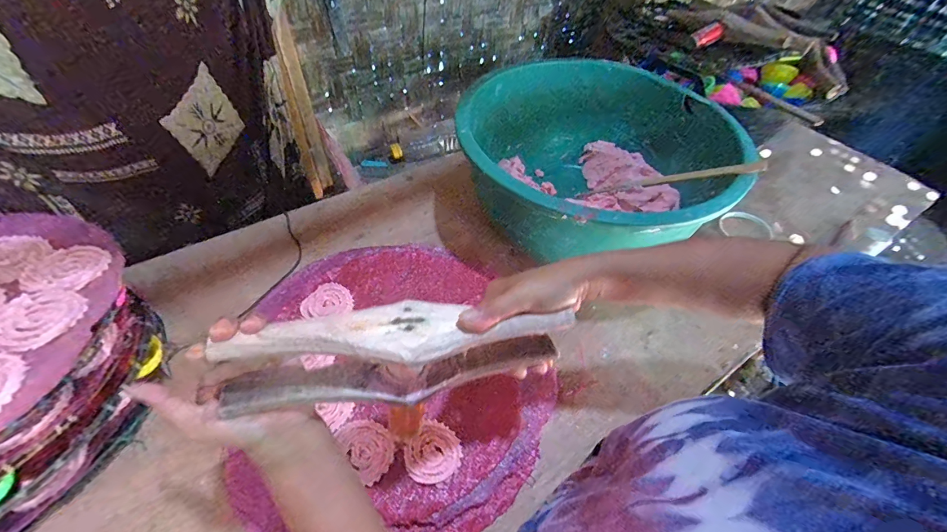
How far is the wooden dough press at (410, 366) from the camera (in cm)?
33.9
